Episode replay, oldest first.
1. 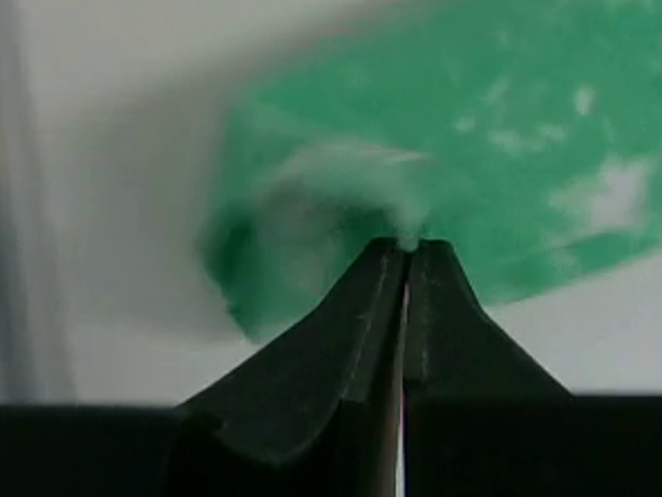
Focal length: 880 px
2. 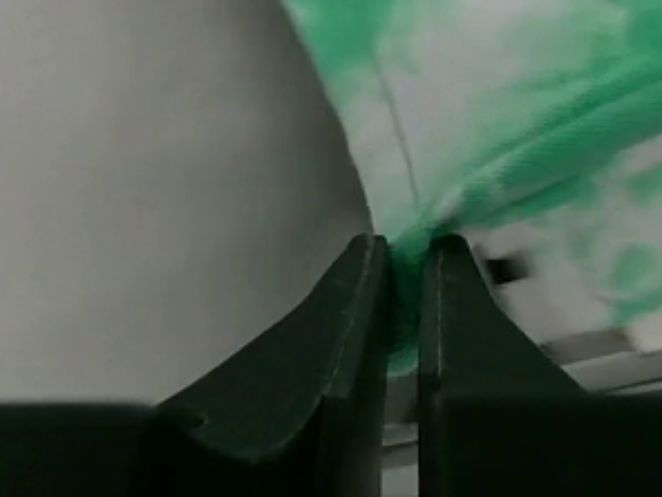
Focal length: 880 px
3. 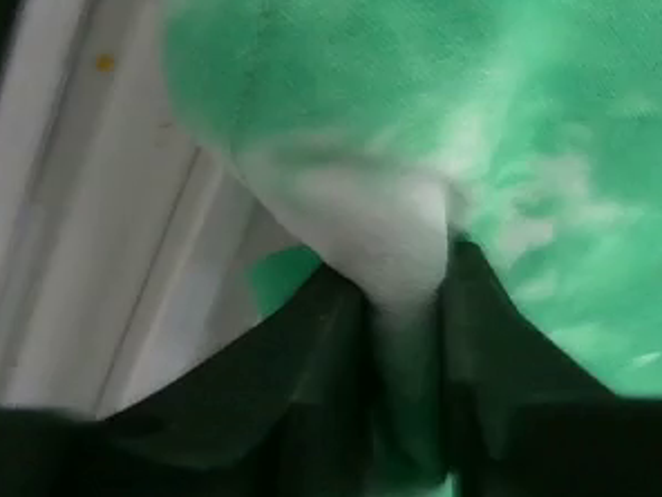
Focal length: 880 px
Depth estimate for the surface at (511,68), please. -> Roughly 121 millimeters.
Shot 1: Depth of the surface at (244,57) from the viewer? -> Roughly 223 millimeters from the viewpoint.
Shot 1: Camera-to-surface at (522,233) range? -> 234 millimeters from the camera.
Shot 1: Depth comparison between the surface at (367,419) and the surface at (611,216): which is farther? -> The surface at (611,216) is the more distant one.
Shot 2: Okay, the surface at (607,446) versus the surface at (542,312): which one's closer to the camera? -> The surface at (607,446), it seems.
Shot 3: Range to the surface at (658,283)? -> Maybe 151 millimeters.
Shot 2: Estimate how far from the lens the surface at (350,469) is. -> 96 millimeters.
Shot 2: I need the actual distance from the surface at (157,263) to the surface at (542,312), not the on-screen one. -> Best guess: 117 millimeters.
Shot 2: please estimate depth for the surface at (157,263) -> Roughly 276 millimeters.
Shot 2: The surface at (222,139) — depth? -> About 304 millimeters from the camera.
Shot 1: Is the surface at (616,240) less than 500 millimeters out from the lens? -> Yep
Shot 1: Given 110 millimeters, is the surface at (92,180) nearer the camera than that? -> Nope
